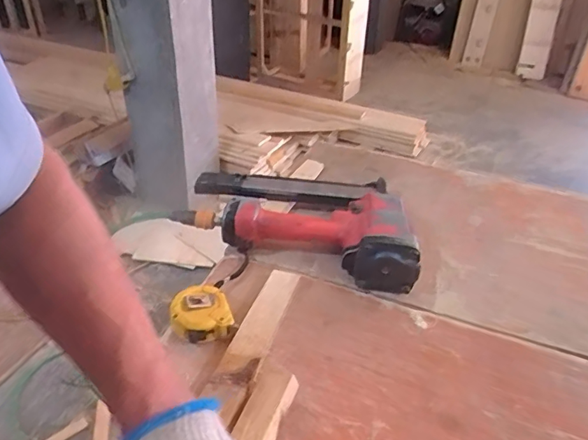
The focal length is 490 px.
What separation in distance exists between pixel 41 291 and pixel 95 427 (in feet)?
3.901

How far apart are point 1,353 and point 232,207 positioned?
1.197m

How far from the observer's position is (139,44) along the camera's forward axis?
6.112 ft

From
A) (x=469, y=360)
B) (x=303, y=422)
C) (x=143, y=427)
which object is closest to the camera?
(x=143, y=427)

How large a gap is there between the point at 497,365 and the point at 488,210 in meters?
0.291

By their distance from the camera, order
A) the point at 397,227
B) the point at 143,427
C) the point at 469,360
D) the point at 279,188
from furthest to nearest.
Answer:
the point at 279,188 → the point at 397,227 → the point at 469,360 → the point at 143,427

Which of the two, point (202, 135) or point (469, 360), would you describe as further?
point (202, 135)

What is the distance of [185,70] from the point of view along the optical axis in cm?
199.0

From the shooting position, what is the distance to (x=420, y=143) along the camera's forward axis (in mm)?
2441

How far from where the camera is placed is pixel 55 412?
1.368 meters

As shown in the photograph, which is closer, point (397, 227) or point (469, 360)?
point (469, 360)

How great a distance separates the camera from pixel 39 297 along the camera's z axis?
13.03 inches

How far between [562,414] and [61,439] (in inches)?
50.00

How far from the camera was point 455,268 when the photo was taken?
676mm

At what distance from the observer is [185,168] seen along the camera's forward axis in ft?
6.868

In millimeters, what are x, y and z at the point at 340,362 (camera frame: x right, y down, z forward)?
(51, 157, 539)

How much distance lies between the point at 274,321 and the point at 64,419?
42.46 inches

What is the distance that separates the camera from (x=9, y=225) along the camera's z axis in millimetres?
343

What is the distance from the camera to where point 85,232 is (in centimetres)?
34.6

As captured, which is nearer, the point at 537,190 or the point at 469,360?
the point at 469,360

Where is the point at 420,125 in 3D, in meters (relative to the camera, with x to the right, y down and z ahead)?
(0.634, -0.473, 2.468)

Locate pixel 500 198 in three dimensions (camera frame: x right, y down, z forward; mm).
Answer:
(329, -33, 783)

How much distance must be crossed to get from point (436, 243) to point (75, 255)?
0.521 meters
